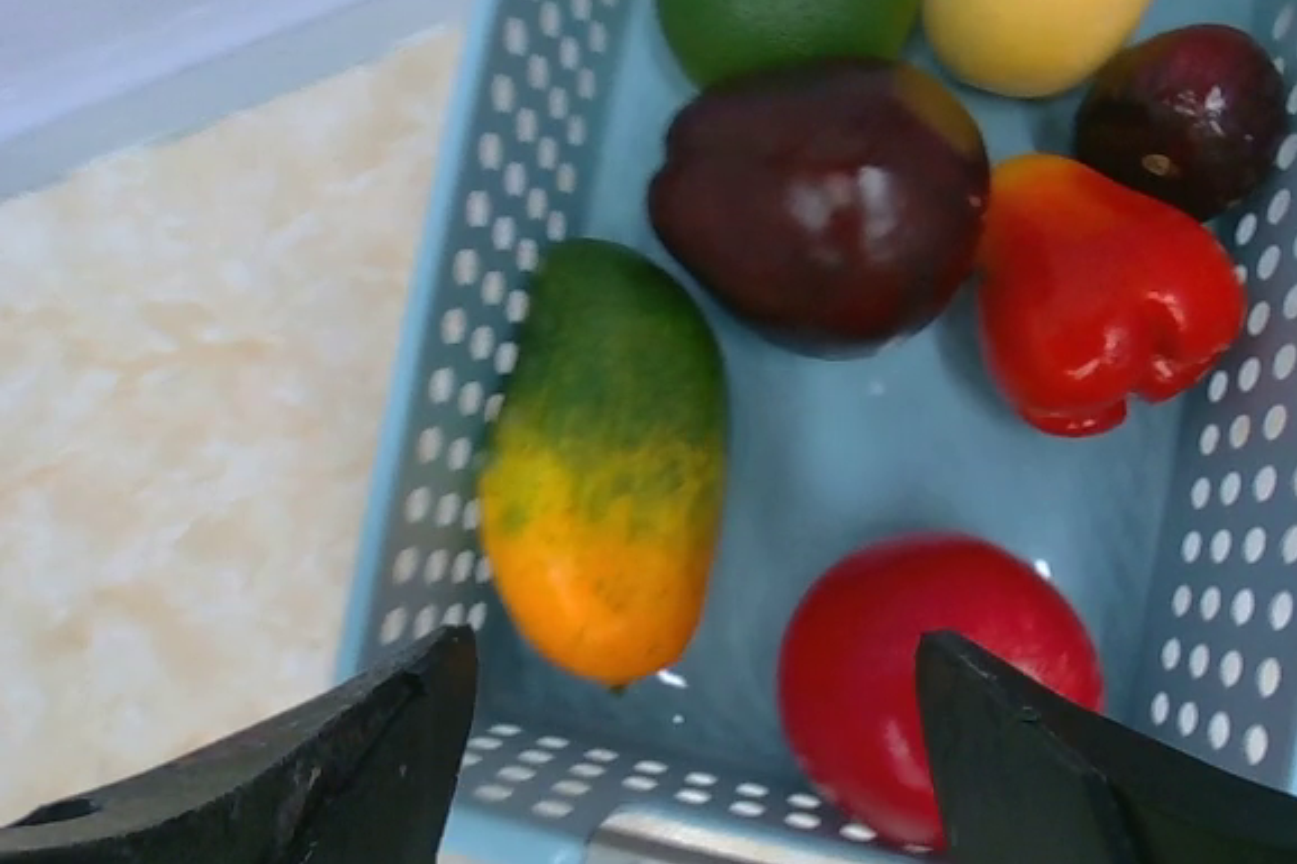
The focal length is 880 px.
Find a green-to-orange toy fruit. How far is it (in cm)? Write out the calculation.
Position in the image: (606, 447)
Opposite edges: (561, 665), (652, 265)
Span in the image = √((652 - 561)² + (665 - 265)²) = 410 px
Physical span ≈ 10.9 cm
Depth = focal length × physical span / span in the image = 880 × 10.9 / 410 = 23.4 cm
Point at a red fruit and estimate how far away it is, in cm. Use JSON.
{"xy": [900, 591], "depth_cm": 20.6}
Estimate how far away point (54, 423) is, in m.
0.30
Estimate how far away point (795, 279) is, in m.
0.21
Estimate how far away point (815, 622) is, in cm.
21.8
